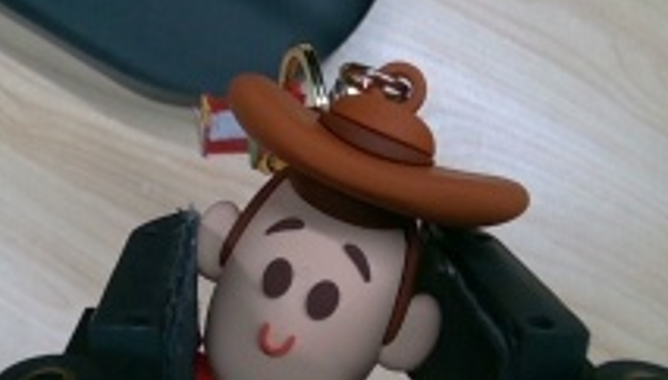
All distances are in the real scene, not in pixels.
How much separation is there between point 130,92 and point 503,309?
24.6 centimetres

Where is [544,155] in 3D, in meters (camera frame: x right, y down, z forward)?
(0.096, -0.015, 0.334)

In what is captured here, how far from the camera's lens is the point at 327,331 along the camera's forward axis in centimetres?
8.7

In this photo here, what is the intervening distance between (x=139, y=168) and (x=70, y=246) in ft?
0.149

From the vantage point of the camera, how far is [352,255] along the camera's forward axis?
8.9 cm

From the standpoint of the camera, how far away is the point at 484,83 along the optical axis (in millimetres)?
330

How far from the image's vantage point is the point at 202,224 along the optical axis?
9.7 centimetres

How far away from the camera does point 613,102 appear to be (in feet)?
1.126

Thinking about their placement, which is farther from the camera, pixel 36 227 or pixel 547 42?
pixel 547 42

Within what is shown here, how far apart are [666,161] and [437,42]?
12.5cm

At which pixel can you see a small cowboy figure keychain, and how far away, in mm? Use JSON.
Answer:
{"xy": [308, 284], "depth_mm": 87}

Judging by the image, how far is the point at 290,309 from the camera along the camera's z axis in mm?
87

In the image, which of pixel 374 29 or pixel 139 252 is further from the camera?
pixel 374 29

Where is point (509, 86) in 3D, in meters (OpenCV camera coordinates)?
(0.080, -0.047, 0.333)

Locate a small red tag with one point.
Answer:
(221, 127)

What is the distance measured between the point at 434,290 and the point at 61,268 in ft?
0.748

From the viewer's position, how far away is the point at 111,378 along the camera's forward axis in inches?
2.76

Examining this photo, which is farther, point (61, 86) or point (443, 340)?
point (61, 86)

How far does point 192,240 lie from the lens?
0.096 m
